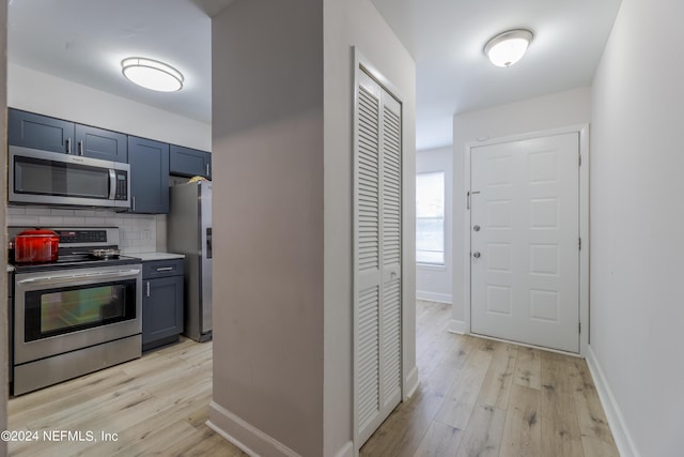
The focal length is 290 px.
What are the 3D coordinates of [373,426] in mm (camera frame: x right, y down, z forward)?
(185, 1158, 1724)

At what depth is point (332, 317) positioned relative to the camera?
1.38m

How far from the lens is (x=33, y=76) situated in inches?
98.8

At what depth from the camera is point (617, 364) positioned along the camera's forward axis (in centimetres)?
181

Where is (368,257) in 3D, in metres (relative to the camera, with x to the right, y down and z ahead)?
(0.15, 0.17, 1.69)

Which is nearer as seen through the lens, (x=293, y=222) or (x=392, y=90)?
(x=293, y=222)

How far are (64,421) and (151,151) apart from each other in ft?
7.93

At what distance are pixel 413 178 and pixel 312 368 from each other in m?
1.55

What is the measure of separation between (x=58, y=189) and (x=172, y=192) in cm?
100

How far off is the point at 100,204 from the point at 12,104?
3.22ft

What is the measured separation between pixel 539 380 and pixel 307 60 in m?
2.80

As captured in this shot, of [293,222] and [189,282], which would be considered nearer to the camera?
[293,222]

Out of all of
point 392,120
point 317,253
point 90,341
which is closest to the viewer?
point 317,253

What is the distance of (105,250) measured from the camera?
2.89 metres

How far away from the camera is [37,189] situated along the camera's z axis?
2.38 metres

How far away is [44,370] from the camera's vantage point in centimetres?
220

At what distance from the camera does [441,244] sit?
196 inches

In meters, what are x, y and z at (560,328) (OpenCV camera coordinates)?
(2.13, 0.97, 2.87)

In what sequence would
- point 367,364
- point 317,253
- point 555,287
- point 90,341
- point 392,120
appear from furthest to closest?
point 555,287 > point 90,341 > point 392,120 > point 367,364 > point 317,253

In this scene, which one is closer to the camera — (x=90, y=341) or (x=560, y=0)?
(x=560, y=0)

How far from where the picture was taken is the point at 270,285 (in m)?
1.50

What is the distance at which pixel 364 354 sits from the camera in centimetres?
166

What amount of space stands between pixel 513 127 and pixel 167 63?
3326 millimetres
